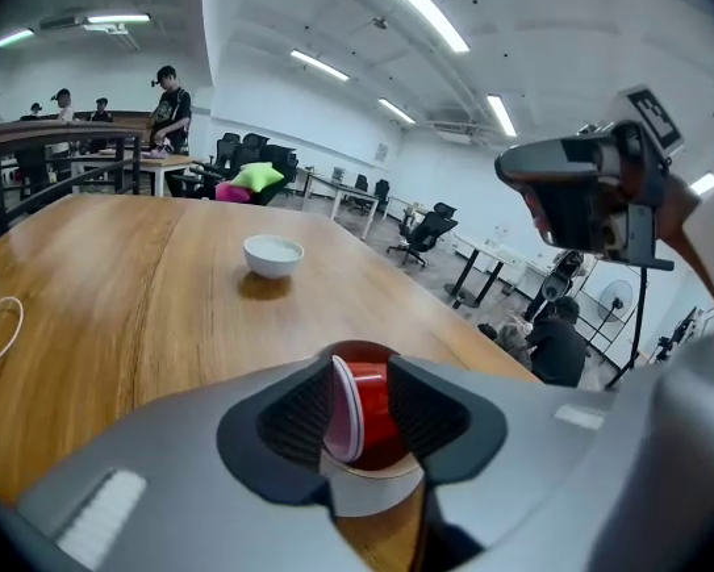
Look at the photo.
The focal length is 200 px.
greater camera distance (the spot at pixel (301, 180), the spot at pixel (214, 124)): spot at pixel (301, 180)
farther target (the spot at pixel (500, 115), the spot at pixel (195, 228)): spot at pixel (500, 115)
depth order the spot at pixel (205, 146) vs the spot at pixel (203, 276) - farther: spot at pixel (205, 146)
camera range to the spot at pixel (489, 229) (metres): 4.17
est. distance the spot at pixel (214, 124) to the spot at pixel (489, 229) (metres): 6.99
